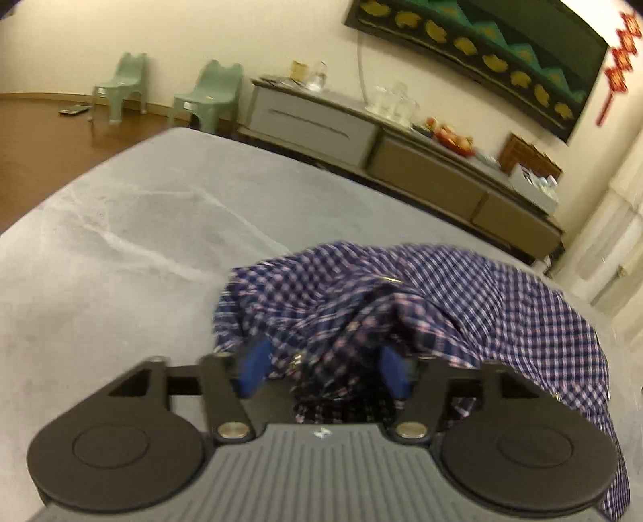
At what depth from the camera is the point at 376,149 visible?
128.0 cm

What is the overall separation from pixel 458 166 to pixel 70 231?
1.402m

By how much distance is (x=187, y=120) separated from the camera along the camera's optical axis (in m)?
1.488

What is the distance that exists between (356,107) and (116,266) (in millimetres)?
1336

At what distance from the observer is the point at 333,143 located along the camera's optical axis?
1.318 meters

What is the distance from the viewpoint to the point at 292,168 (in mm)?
506

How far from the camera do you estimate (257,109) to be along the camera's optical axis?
1294 millimetres

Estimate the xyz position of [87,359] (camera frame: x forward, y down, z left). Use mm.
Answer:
(175, 69, 185)

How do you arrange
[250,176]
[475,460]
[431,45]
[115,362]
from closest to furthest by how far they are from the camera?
[475,460] → [115,362] → [250,176] → [431,45]

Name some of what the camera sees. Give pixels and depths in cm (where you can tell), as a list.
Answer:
- grey table (141, 241): 28.0 cm
- plaid shirt (422, 305)

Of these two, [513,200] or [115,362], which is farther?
[513,200]

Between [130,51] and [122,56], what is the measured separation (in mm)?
70

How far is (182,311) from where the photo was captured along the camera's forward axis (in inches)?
9.48

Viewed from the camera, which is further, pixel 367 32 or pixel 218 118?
pixel 218 118

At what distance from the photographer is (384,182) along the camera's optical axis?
134.2cm

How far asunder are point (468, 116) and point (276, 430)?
1749 millimetres

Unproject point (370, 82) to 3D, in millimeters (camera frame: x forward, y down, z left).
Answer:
(1359, -1016, -252)

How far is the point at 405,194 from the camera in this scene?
1.351 m
